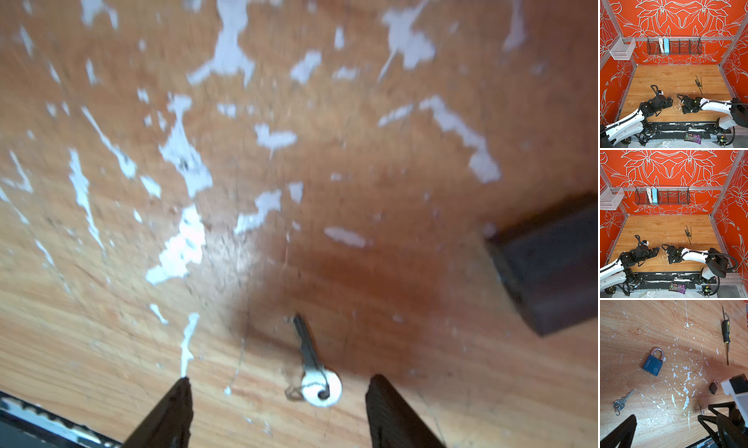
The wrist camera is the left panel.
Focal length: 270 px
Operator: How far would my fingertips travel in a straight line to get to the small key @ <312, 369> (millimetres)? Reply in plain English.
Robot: From the fingertips, the distance to the small key @ <312, 369> comes to 23 mm.
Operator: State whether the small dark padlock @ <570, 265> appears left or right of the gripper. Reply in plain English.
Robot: To center on the small dark padlock @ <570, 265>, the arm must translate right.
